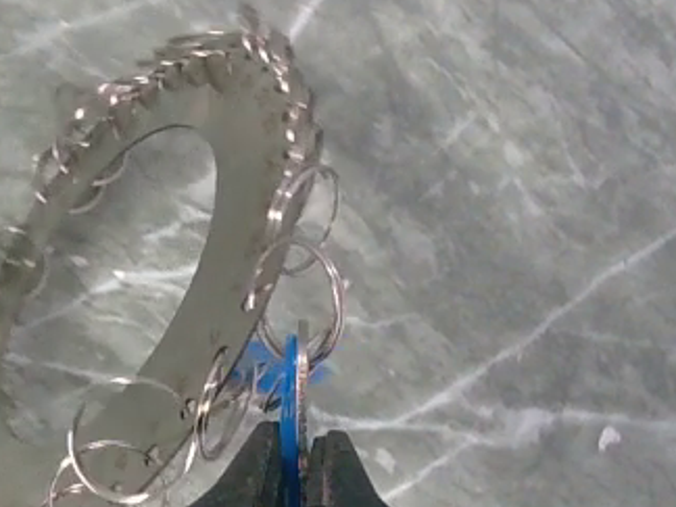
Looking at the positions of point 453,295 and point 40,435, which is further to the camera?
point 453,295

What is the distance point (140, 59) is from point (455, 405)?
0.16 m

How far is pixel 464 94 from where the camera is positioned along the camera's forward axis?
0.964ft

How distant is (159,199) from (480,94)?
0.385 feet

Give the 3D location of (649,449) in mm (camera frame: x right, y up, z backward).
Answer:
(118, -74, -303)

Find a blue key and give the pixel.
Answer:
[288,397]

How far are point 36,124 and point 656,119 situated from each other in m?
0.22

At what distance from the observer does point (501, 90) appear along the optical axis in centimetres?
29.7

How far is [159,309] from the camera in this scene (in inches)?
10.46

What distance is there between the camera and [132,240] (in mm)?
265

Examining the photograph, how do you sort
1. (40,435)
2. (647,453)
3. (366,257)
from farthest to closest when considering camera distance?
(647,453), (366,257), (40,435)

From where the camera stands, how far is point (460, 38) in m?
0.29

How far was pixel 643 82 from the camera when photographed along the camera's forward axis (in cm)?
31.1

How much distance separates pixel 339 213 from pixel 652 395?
0.451ft

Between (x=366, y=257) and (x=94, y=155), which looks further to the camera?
(x=366, y=257)

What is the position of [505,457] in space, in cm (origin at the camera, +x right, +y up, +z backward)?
(6.1, -7.4, -29.0)

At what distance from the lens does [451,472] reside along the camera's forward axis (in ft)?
0.93

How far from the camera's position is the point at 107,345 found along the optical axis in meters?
0.26
